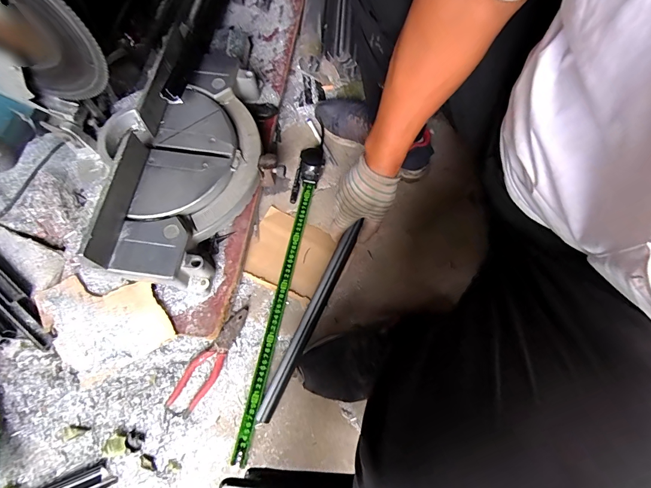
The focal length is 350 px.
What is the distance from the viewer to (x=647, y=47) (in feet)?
0.62

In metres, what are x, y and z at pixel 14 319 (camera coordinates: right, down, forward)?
(-0.535, 0.129, 0.599)

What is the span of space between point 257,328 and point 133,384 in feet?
0.74

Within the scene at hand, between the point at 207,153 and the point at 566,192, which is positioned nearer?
the point at 566,192

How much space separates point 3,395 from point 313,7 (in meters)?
1.00

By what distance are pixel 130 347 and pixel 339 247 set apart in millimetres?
396

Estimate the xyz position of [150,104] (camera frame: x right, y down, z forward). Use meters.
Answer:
(-0.307, -0.244, 0.613)

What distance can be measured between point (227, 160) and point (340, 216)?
25.5 cm

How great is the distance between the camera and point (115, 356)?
23.42 inches

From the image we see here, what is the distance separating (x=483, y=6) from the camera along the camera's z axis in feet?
1.04

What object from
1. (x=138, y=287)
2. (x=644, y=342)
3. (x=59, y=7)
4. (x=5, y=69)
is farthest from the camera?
(x=138, y=287)

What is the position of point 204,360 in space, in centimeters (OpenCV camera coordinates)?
(-20.9, 20.2, 60.2)

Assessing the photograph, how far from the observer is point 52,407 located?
1.891 feet

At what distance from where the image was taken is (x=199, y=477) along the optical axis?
55.1cm

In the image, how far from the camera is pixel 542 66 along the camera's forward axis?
0.933ft

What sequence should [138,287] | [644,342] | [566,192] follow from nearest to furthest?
1. [644,342]
2. [566,192]
3. [138,287]

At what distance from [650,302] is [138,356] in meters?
0.66

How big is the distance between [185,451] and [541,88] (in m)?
0.67

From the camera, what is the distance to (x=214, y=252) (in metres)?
0.65

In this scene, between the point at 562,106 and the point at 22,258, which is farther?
the point at 22,258

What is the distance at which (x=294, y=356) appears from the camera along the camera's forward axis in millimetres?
564

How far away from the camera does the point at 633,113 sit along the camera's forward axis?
0.682 ft

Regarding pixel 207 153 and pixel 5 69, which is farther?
pixel 207 153
